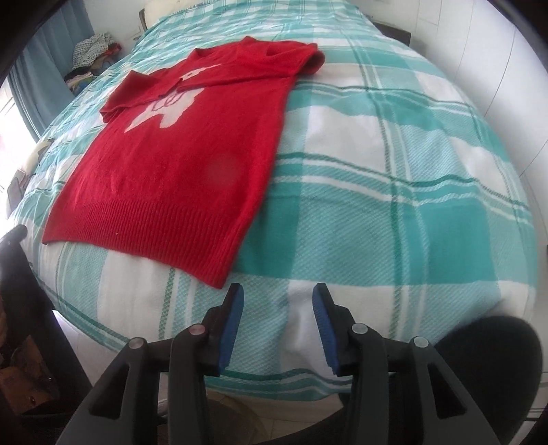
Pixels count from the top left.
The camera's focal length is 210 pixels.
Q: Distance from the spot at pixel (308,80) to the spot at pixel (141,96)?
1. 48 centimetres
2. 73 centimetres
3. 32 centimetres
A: 3. 32 centimetres
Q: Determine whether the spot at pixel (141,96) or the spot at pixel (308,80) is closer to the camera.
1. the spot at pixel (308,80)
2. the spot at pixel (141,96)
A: 1. the spot at pixel (308,80)
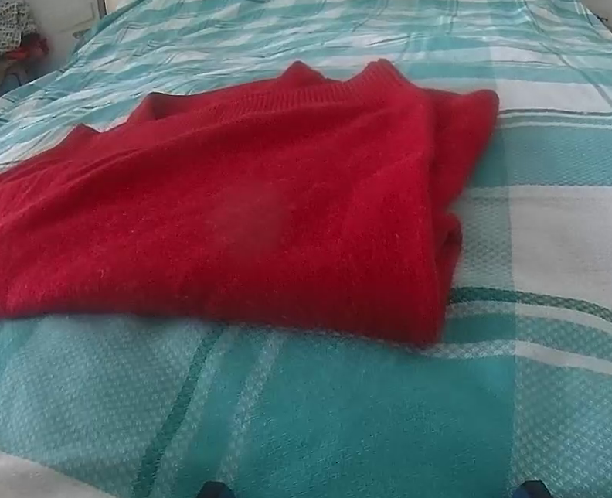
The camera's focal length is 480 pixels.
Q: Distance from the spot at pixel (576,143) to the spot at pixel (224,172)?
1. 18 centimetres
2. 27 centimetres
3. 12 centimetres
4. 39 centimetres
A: 1. 18 centimetres
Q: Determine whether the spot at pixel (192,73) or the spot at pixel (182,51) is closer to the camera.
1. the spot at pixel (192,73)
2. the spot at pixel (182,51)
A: 1. the spot at pixel (192,73)
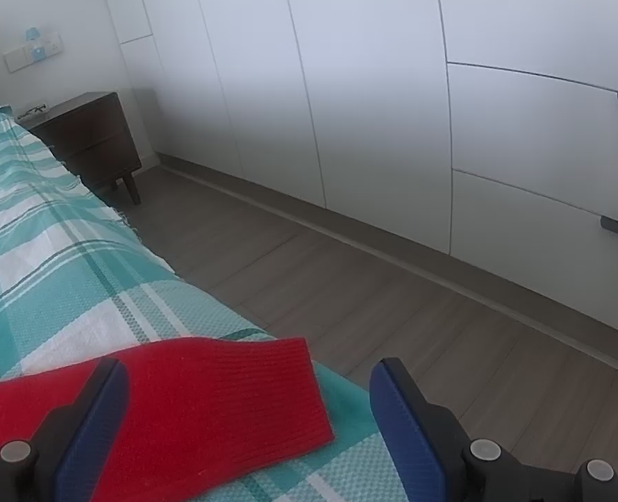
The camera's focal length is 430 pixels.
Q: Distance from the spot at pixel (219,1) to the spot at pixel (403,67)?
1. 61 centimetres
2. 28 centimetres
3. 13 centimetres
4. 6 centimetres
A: 1. 61 centimetres
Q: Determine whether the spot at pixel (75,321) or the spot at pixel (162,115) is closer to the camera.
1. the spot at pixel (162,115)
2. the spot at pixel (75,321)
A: 2. the spot at pixel (75,321)
